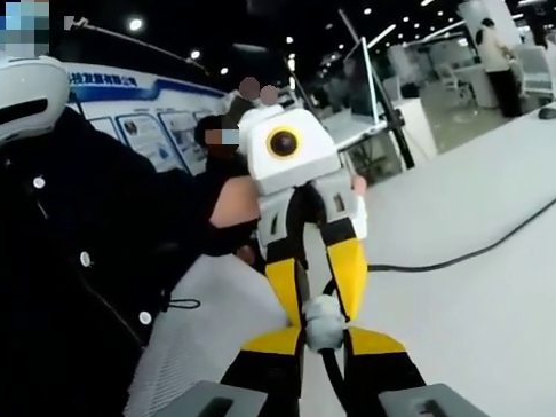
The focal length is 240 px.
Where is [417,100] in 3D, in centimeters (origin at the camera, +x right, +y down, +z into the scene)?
(110.5, -90.6, 161.0)

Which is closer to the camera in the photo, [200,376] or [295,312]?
[295,312]

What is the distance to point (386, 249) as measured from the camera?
1.275 feet

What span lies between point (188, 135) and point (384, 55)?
4.311 metres

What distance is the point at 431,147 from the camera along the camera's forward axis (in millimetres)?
1725

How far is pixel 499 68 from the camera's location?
1688 mm

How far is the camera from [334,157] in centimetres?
19.0

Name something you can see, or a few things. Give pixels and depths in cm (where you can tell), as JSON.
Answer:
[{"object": "cable", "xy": [333, 368]}, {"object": "gland", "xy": [324, 322], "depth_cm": 10.7}]

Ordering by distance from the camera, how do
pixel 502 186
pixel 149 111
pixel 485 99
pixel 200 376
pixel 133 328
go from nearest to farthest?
pixel 133 328 < pixel 200 376 < pixel 502 186 < pixel 149 111 < pixel 485 99

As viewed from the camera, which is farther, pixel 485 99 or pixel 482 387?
pixel 485 99

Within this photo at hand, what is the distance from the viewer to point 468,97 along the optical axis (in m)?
2.978

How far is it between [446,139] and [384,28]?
3.262m

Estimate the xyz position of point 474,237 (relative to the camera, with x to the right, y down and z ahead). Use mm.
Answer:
(298, 45, 281)

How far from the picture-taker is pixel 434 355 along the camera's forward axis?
184mm

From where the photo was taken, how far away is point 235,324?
12.46 inches

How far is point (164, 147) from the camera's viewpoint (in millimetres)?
2242

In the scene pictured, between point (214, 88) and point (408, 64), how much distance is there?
401.3 cm

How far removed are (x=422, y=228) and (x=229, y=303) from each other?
34.9cm
